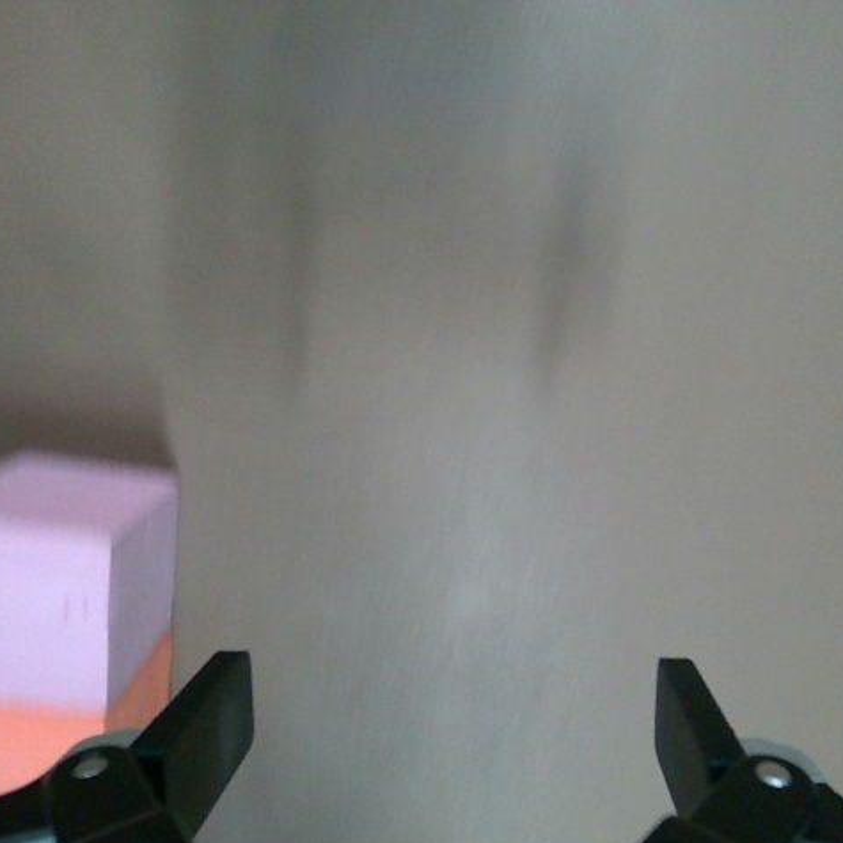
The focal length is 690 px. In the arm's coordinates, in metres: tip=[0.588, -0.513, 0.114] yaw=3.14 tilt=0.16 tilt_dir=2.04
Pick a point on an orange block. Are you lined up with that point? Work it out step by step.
Orange block: at (6, 744)
Spot straight below the gripper: (452, 520)
Gap right in the picture ≈ -0.151 m
Gap up in the picture ≈ -0.052 m
Picture right, in the arm's axes = (cos(yaw), sin(yaw)) = (cos(3.14), sin(3.14)) = (-1.000, 0.002)
Picture up, in the arm's axes = (-sin(yaw), cos(yaw)) = (-0.002, -1.000)
Move = gap right · picture right + gap up · picture up = -0.151 · (-1.000, 0.002) + (-0.052) · (-0.002, -1.000) = (0.151, 0.052) m
Goal = tip + move = (0.588, -0.513) + (0.151, 0.052) = (0.739, -0.461) m
Distance to move = √(0.151² + 0.052²) = 0.160 m
Lined up (within 0.02 m)? 0.160 ≥ 0.02, so no
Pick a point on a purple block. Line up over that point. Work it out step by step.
Purple block: at (50, 549)
Spot straight below the gripper: (452, 520)
Gap right in the picture ≈ -0.125 m
Gap up in the picture ≈ 0.017 m, after correcting for the viewing angle (in raw pixels, the point is below the landing spot)
Picture right, in the arm's axes = (cos(yaw), sin(yaw)) = (cos(3.14), sin(3.14)) = (-1.000, 0.002)
Picture up, in the arm's axes = (-sin(yaw), cos(yaw)) = (-0.002, -1.000)
Move = gap right · picture right + gap up · picture up = -0.125 · (-1.000, 0.002) + 0.017 · (-0.002, -1.000) = (0.125, -0.017) m
Goal = tip + move = (0.588, -0.513) + (0.125, -0.017) = (0.713, -0.530) m
Distance to move = √(0.125² + (-0.017)²) = 0.126 m
Lined up before the move (within 0.02 m)? 0.126 ≥ 0.02, so no
